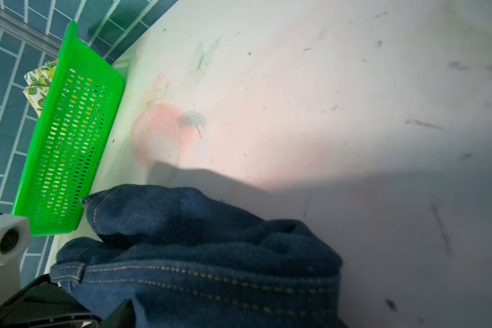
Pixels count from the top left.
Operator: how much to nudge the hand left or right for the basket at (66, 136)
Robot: 24.0 centimeters to the left
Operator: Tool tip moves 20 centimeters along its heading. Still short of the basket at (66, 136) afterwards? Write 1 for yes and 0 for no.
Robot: 1
